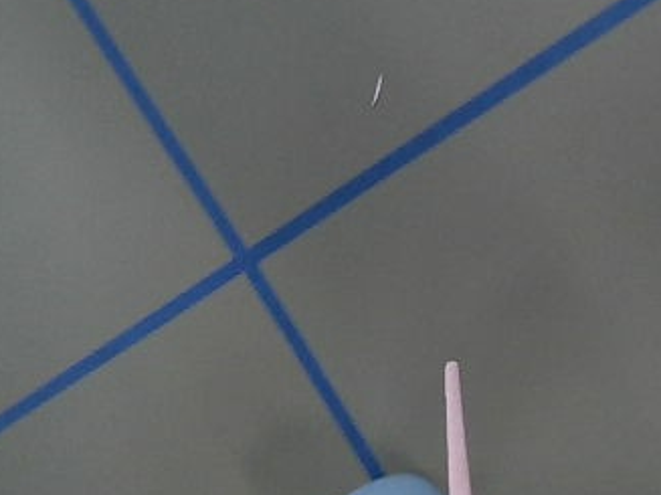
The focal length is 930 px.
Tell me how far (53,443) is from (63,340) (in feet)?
0.231

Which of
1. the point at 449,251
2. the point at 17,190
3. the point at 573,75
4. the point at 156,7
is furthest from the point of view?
the point at 17,190

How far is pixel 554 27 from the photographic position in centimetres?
46.8

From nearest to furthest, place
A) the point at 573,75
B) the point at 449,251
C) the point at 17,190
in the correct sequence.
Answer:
the point at 573,75
the point at 449,251
the point at 17,190

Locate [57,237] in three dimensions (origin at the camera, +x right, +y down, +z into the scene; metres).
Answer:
(-0.166, -0.005, 0.590)

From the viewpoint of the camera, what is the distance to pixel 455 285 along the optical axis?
0.502 meters

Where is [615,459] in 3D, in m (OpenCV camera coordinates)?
(0.152, 0.113, 0.481)

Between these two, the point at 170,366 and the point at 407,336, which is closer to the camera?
the point at 407,336

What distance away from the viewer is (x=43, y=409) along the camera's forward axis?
0.611m

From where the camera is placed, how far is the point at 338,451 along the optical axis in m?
0.540

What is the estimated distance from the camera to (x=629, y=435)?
1.563 ft

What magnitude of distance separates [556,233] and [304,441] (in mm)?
193

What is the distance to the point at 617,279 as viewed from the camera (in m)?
0.470

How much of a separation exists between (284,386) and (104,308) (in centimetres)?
12.5

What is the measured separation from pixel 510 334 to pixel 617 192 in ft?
0.306

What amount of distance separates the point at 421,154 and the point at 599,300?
121 millimetres

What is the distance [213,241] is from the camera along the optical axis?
0.552 m

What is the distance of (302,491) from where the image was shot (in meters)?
0.551

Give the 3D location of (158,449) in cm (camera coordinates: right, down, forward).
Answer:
(-10.6, 12.6, 58.3)

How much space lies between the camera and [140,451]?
1.931 feet

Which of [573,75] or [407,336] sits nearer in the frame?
[573,75]

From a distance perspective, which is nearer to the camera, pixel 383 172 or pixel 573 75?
pixel 573 75

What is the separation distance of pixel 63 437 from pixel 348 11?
0.323 metres
